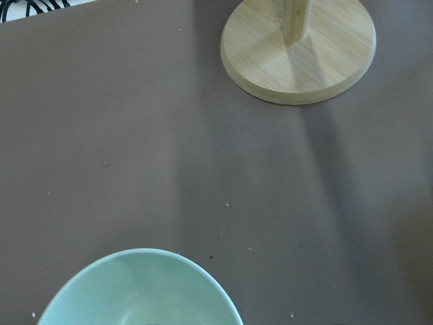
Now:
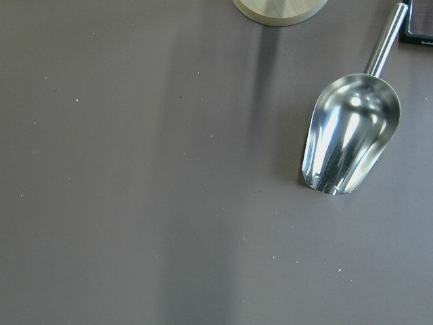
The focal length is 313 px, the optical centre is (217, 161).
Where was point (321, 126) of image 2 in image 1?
out of view
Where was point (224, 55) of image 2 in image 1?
[260, 166]
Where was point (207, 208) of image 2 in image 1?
out of view
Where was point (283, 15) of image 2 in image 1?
[326, 84]
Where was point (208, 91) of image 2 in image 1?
[254, 232]
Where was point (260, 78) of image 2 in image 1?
[332, 183]
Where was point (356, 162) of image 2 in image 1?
out of view
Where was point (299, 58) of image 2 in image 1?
[378, 135]
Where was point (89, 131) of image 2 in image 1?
out of view
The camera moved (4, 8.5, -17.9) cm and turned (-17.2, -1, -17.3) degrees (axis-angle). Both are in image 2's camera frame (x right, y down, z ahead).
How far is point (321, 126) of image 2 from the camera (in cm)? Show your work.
Same point in image 1: out of view, so can't triangulate
Estimated depth ≈ 38.7 cm
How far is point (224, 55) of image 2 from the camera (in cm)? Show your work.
Same point in image 1: (260, 166)
Lens distortion: small
Without the rotation = (260, 166) rotated by (17.2, 1, 17.3) degrees = (278, 85)
Parallax in x = 278 - 224 = 54 px
Pixels from centre = 278 - 217 = 61 px
Depth = (focal length * move right - pixels from centre * move ahead) / parallax = (313 * 4 - 61 * (-17.9)) / 54 = (1252 - (-1091.9)) / 54 = 2343.9 / 54 = 43.4 cm
